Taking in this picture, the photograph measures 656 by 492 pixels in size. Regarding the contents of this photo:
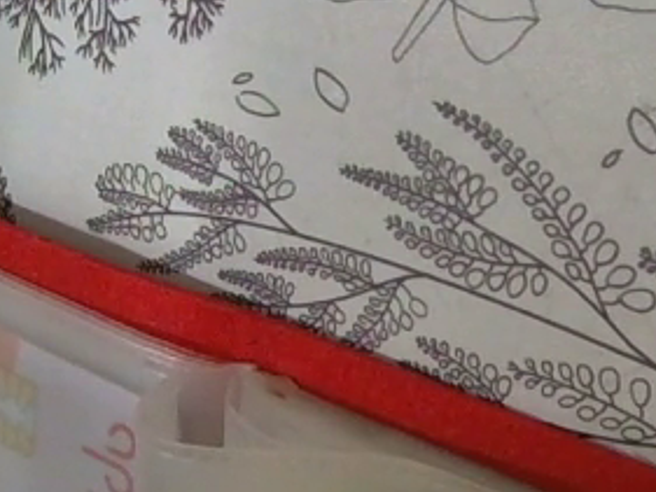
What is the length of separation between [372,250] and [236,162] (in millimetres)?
21

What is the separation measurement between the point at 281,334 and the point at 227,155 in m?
0.02

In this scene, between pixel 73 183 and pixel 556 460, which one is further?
pixel 73 183

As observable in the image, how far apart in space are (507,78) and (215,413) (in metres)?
0.05

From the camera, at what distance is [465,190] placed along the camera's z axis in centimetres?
9.3

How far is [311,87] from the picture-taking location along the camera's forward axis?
0.10 m

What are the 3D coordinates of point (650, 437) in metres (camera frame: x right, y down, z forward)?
(0.031, 0.019, 0.086)

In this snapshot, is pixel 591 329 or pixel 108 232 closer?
pixel 591 329

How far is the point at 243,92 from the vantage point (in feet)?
0.35

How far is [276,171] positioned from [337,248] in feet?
0.04

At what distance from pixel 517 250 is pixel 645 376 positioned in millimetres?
18

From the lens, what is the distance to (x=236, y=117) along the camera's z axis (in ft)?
0.35

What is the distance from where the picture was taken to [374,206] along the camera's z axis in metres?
0.10

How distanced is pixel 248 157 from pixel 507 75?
0.03 m

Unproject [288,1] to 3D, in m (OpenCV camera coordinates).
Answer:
(-0.004, -0.027, 0.101)

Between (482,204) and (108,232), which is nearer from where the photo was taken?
(482,204)

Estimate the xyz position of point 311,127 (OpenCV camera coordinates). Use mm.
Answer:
(-2, -13, 102)

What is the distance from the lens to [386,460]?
3.81 inches

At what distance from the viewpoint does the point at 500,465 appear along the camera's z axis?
9.3cm

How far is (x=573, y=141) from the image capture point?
0.09 m

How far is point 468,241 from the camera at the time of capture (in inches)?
3.69
